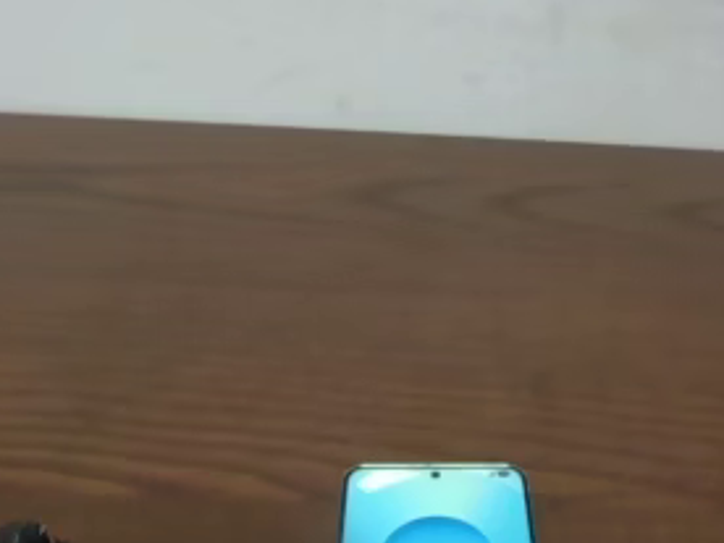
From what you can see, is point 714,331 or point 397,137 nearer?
point 714,331

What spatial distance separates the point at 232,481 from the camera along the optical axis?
0.334m

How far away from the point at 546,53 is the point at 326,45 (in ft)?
0.495

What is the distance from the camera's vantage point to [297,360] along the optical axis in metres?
0.397

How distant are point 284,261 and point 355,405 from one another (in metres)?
0.124

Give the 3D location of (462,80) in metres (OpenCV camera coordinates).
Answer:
(0.072, -0.134, 0.593)

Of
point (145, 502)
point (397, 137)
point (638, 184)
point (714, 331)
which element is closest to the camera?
point (145, 502)

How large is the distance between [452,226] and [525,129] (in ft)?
0.479

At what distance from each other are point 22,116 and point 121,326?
10.97 inches

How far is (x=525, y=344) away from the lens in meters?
0.405

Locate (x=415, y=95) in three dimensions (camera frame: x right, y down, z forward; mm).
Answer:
(39, -124, 602)

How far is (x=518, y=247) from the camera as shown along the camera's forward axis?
0.481m

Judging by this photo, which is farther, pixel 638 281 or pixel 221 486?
pixel 638 281

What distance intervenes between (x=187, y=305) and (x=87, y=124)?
0.246 m

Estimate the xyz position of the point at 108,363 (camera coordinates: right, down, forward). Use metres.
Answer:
(-0.111, 0.041, 0.395)

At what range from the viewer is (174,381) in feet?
1.261

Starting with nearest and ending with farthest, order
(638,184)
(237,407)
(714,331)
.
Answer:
1. (237,407)
2. (714,331)
3. (638,184)

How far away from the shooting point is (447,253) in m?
0.475

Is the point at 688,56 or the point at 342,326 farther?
the point at 688,56

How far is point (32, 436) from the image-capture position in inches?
14.04

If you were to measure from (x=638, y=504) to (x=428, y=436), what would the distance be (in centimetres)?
8.9

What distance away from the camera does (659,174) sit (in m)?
0.566

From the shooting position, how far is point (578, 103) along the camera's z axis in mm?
595
